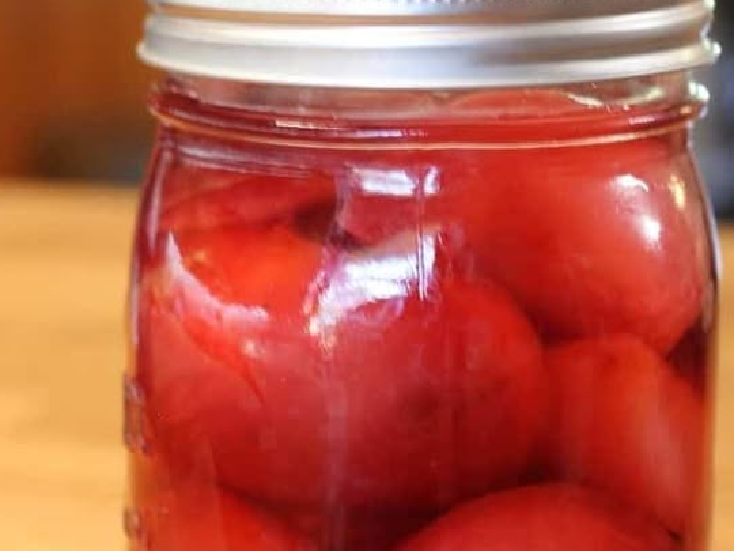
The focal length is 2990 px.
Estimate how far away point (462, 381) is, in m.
0.46
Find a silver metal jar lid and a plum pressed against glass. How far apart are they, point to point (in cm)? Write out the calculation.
Silver metal jar lid: at (427, 3), depth: about 45.3 cm
Plum pressed against glass: at (337, 370), depth: about 46.3 cm
Offset across the image: about 5.7 cm
Depth offset = 46.3 - 45.3 = 1.0 cm
Distance = sqrt(offset across the image^2 + depth offset^2) = sqrt(5.7^2 + 1.0^2) = 5.8 cm
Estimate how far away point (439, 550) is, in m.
0.46
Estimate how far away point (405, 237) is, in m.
0.46
